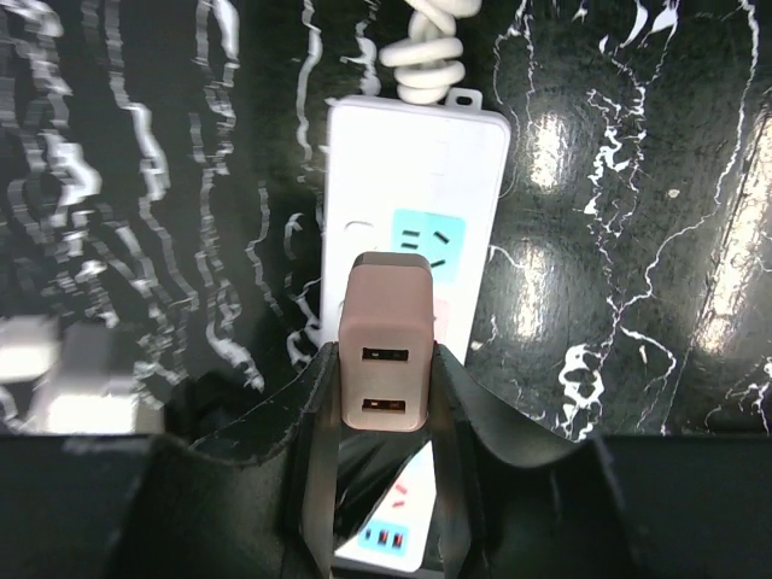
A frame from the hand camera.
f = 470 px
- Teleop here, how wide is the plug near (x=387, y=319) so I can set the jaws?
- around 0.025 m
